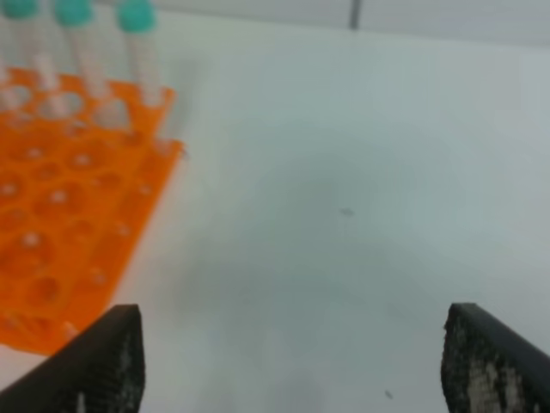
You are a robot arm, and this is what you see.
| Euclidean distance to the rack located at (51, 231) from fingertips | 19.7 centimetres |
